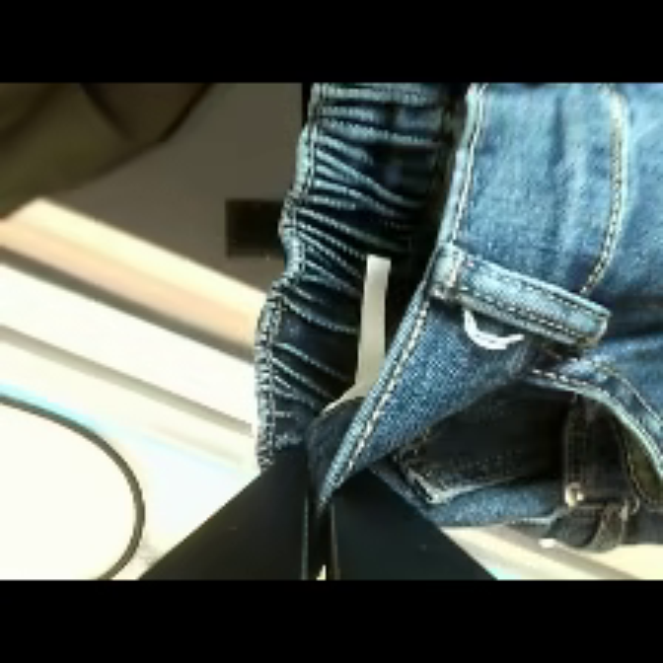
### Please give distance of pixel 116,128 from pixel 202,140. Answer in cm. A rough figure will do. Digits only.
3

### Please give distance of pixel 113,451 from pixel 256,285. Answer in cm. A rough figure will do. Digits only.
10

### Please give distance of pixel 190,220 from pixel 199,460. Answer in cm. A rough figure will do. Digits only.
11

### Compared with pixel 202,140, is pixel 113,451 farther from the camera?
Yes

### Which is closer to the camera if you compare pixel 116,128 and pixel 116,475?
pixel 116,128

